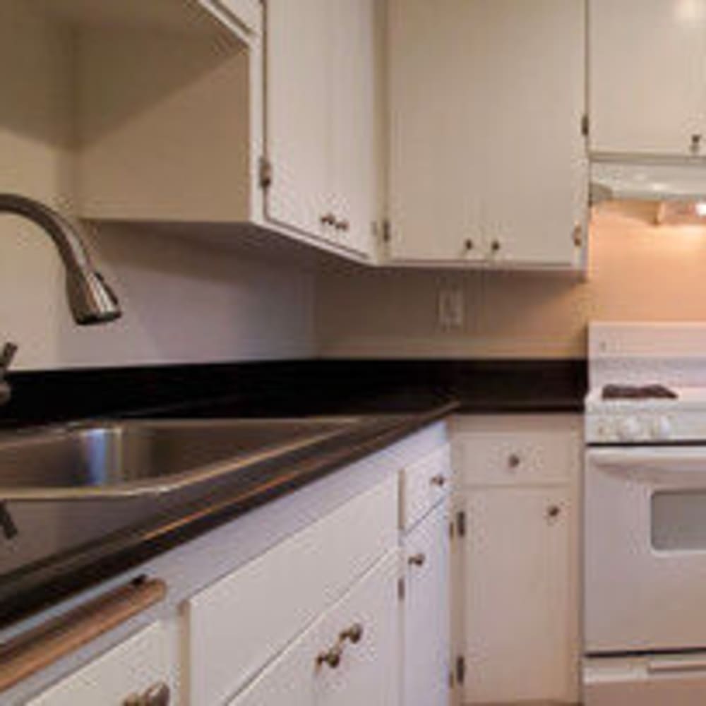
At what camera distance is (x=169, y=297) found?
6.06 feet

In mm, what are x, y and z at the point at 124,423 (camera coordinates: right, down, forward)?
(-447, 139, 1499)

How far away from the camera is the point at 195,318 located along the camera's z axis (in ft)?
6.47

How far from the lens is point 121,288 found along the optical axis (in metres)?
1.66

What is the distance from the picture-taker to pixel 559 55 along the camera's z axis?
239cm

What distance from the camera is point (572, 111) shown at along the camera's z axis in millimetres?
2398

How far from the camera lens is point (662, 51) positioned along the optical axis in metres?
2.41

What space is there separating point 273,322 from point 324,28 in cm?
95

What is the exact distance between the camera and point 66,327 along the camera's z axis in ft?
4.91

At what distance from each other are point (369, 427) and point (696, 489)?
45.5 inches

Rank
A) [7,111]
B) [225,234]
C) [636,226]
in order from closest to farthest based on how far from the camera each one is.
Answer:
[7,111] < [225,234] < [636,226]

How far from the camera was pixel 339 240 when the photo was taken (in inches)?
79.0

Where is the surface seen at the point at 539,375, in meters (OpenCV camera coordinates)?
(0.67, 0.08, 2.75)

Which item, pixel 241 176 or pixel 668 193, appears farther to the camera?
pixel 668 193

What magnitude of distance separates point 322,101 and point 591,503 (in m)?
1.26

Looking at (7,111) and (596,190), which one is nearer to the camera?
(7,111)

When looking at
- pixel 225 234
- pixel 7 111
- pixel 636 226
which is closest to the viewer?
pixel 7 111

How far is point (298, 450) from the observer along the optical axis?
3.58 feet

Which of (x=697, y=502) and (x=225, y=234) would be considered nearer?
(x=225, y=234)

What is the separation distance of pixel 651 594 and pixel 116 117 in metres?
1.78

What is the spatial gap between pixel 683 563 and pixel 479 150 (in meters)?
1.34

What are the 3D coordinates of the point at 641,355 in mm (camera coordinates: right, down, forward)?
(997, 9, 2648)

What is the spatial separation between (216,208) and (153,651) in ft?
3.25
